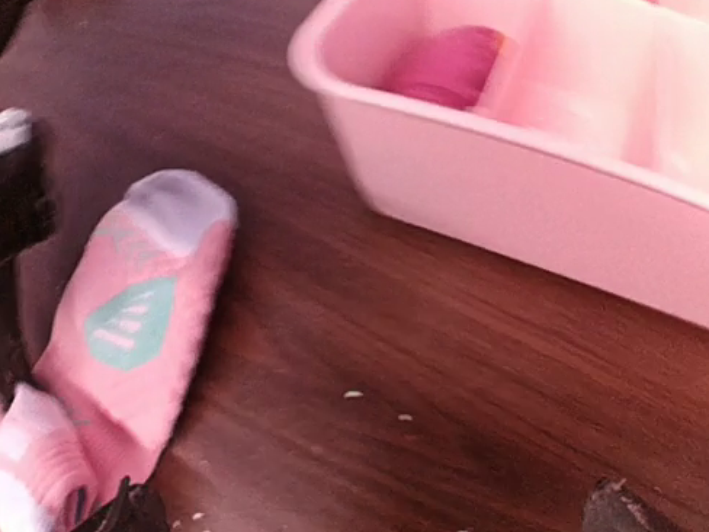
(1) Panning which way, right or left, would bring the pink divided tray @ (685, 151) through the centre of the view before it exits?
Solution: right
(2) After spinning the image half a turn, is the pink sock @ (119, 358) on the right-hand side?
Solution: yes
